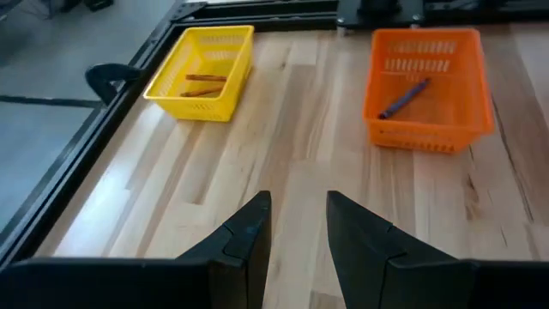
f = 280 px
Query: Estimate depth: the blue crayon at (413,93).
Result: 34 centimetres
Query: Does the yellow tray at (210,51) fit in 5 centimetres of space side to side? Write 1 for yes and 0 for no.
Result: 0
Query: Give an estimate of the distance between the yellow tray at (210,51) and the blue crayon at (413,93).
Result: 31 centimetres
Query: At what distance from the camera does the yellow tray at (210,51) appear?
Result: 45 centimetres
